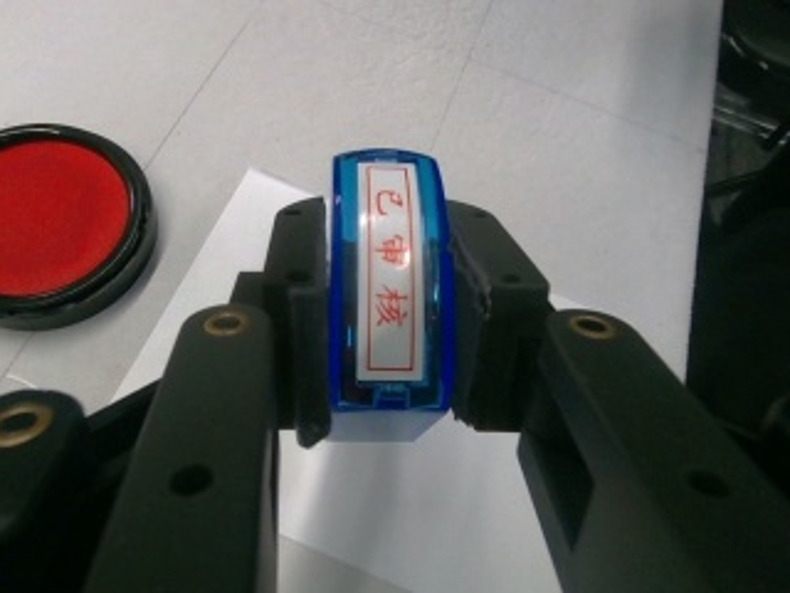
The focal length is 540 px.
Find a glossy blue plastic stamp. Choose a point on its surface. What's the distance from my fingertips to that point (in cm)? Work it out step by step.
Where the fingertips would meet: at (366, 273), depth ≈ 10.8 cm
Glossy blue plastic stamp: at (391, 329), depth ≈ 9.6 cm
Forward = object depth − fingertip depth = 9.6 − 10.8 = -1.2 cm
Right of the fingertips ≈ 0.4 cm
Down from the fingertips ≈ 1.1 cm
Total distance = √(forward² + right² + down²) = √((-1.2)² + 0.4² + 1.1²) = 1.7 cm
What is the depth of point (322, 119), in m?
0.207
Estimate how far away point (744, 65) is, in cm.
61.0
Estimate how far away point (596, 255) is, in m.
0.195
